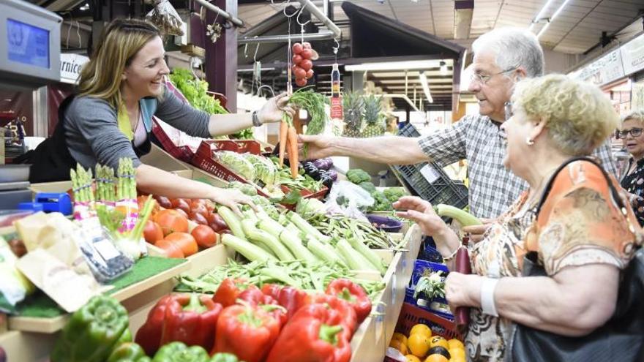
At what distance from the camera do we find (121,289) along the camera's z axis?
5.07ft

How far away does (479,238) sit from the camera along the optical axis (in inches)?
104

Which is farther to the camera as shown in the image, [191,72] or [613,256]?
[191,72]

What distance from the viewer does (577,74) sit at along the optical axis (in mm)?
13609

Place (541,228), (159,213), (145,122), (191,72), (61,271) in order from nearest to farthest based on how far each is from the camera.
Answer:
(61,271) → (541,228) → (159,213) → (145,122) → (191,72)

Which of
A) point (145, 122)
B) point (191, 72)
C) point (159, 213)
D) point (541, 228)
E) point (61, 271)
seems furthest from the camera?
point (191, 72)

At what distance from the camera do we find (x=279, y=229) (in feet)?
9.23

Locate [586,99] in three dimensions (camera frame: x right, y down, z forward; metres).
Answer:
(0.86, -0.27, 1.74)

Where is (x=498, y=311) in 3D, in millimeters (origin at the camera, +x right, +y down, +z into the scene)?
(587, 433, 1780)

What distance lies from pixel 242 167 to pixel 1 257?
2.80m

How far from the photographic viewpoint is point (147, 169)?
2586mm

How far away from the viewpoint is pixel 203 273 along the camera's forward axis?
235cm

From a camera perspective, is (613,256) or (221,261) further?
(221,261)

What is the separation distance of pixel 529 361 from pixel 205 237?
59.7 inches

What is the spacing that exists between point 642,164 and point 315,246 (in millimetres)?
4424

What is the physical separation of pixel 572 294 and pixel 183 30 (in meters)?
4.54

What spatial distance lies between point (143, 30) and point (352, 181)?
11.2ft

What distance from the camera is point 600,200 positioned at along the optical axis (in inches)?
62.1

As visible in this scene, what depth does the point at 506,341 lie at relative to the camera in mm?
1838

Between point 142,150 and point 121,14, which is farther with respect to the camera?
point 121,14

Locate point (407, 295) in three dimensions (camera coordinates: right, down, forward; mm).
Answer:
(579, 775, 3637)

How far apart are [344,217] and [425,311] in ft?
2.67

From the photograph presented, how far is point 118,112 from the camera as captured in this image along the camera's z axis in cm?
285
